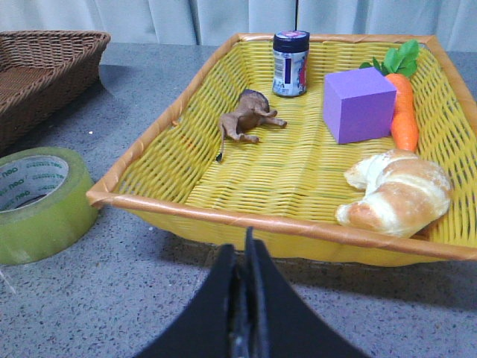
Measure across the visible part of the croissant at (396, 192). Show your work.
True span ≈ 8.9 cm
Opposite edges: (348, 182), (449, 203)
Apparent span = √((449 - 348)² + (203 - 182)²) = 103 px
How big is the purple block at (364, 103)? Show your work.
True span ≈ 8.0 cm
Opposite edges: (323, 110), (394, 99)
Apparent span = √((394 - 323)² + (110 - 99)²) = 72 px
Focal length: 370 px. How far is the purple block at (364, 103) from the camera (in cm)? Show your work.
Depth = focal length · true span / apparent span = 370 · 8.0 / 72 = 41.1 cm
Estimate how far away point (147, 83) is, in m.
0.605
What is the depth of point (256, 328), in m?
0.074
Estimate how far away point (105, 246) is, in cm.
33.1
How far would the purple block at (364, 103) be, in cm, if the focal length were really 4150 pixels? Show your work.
Depth = focal length · true span / apparent span = 4150 · 8.0 / 72 = 461.1 cm
